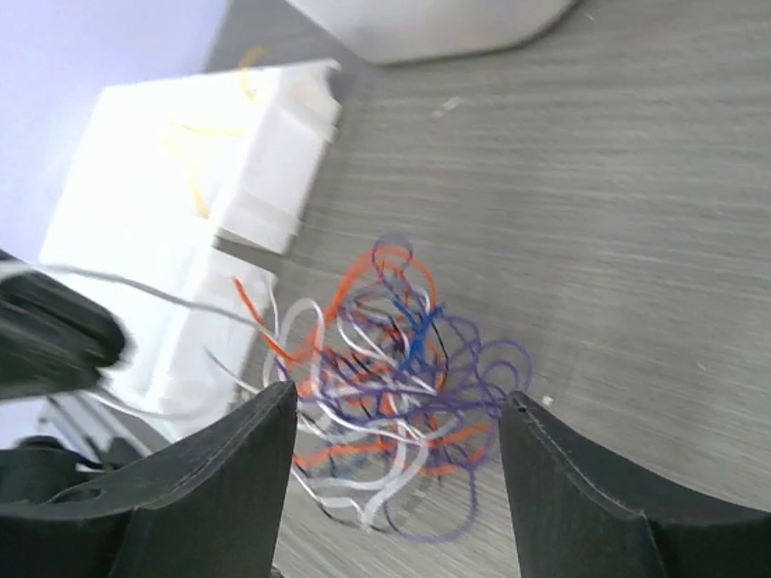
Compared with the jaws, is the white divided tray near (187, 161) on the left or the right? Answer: left
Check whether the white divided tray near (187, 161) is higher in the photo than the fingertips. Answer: yes
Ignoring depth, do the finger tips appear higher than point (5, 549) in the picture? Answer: yes
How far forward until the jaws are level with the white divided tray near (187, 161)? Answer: 36.1 cm
